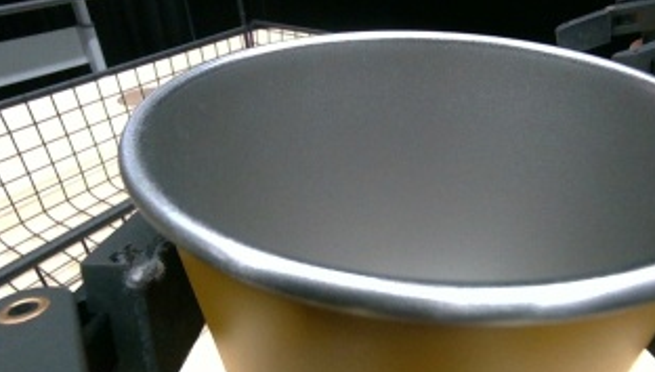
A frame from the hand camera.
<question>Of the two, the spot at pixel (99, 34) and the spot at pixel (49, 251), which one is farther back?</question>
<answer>spot at pixel (99, 34)</answer>
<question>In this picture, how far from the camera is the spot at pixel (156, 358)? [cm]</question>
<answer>7.7</answer>
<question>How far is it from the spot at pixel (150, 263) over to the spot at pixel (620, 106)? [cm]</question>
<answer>9.4</answer>
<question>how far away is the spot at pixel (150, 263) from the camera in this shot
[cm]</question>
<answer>7.2</answer>
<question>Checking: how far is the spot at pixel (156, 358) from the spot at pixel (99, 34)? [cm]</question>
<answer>249.6</answer>
